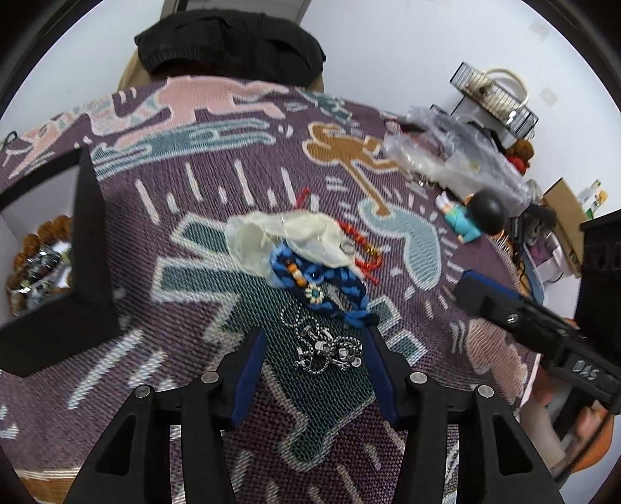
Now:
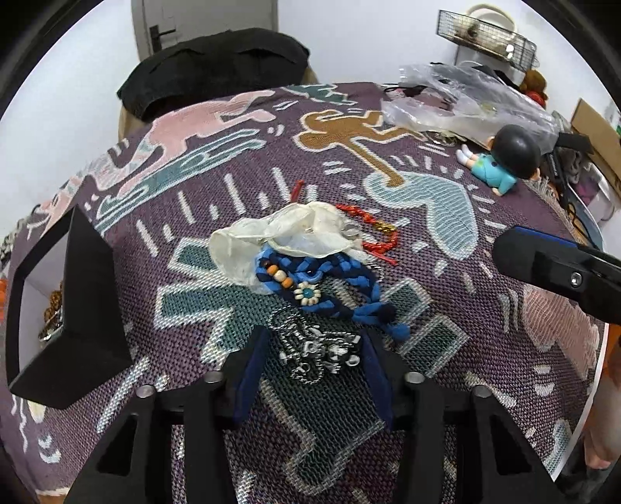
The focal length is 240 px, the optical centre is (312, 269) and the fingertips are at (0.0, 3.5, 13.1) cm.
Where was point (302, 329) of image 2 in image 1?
[315, 330]
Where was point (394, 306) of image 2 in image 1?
[377, 317]
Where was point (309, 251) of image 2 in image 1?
[324, 259]
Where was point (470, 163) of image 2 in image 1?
[445, 209]
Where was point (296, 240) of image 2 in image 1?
[312, 247]
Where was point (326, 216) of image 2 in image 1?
[335, 231]
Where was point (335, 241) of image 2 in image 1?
[341, 254]
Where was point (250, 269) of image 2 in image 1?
[268, 262]
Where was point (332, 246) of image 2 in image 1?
[340, 259]
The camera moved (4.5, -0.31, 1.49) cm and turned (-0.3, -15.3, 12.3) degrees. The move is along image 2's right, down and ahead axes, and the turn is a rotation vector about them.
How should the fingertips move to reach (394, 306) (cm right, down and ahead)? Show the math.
Match in image 1: (377, 317)
Lens distortion: small
With the camera's turn undone = (377, 317) rotated by (0.3, 15.3, -12.3) degrees = (463, 297)
Parallax in x = 463 - 394 = 69 px
Pixels from centre = 463 - 312 = 151 px
Depth = (focal length * move right - pixels from centre * move ahead) / parallax = (240 * 4.5 - 151 * 1.49) / 69 = (1080 - 224.99) / 69 = 855.01 / 69 = 12.4 cm
Right of the camera ≈ 4.4 cm
Down from the camera ≈ 2.0 cm
Offset = (right, down, depth) - fingertips = (4.4, 2.0, 12.4) - (0.0, 3.5, 13.1) = (4.4, -1.5, -0.7) cm
If I closed now, would that point be between the fingertips? maybe
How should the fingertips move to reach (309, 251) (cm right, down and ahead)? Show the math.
Match in image 1: (324, 259)
Lens distortion: small
With the camera's turn undone = (324, 259) rotated by (0.3, 15.3, -12.3) degrees = (387, 248)
Parallax in x = 387 - 309 = 78 px
Pixels from centre = 387 - 312 = 75 px
Depth = (focal length * move right - pixels from centre * move ahead) / parallax = (240 * 4.5 - 75 * 1.49) / 78 = (1080 - 111.75) / 78 = 968.25 / 78 = 12.4 cm
Right of the camera = (x - centre x) * depth / focal length = (309 - 312) * 12.4 / 240 = -0.2 cm
Down from the camera = (y - centre y) * depth / focal length = (251 - 269) * 12.4 / 240 = -0.9 cm
Offset = (right, down, depth) - fingertips = (-0.2, -0.9, 12.4) - (0.0, 3.5, 13.1) = (-0.2, -4.4, -0.7) cm
If I closed now, would that point be between the fingertips? no
